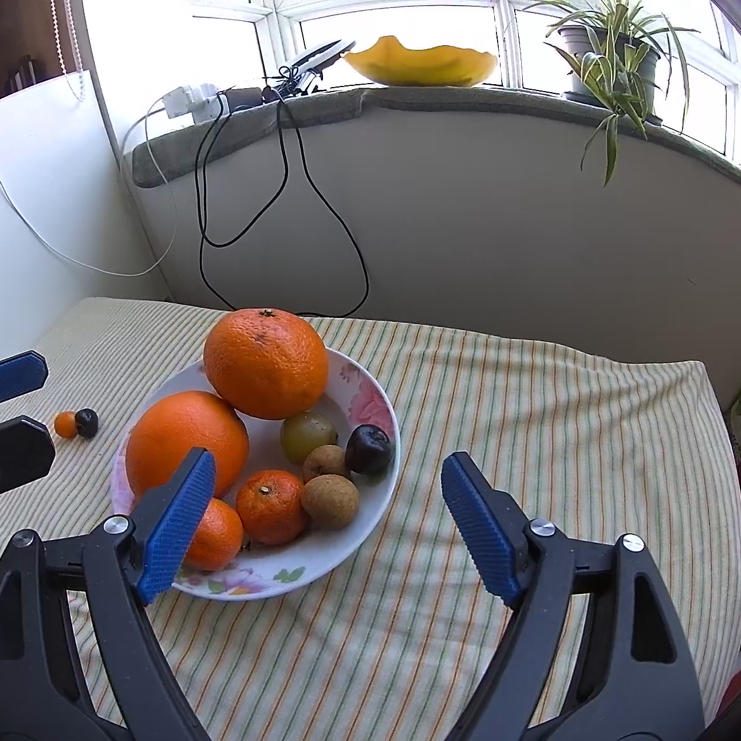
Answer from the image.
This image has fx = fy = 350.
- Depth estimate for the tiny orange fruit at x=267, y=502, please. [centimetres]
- 15.8 centimetres
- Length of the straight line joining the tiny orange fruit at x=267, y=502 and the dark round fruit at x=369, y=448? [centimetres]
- 5.5 centimetres
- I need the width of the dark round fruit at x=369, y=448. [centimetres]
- 2.3 centimetres
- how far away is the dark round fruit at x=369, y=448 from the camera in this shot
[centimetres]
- 16.4 centimetres
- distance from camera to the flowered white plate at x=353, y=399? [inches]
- 8.4 inches
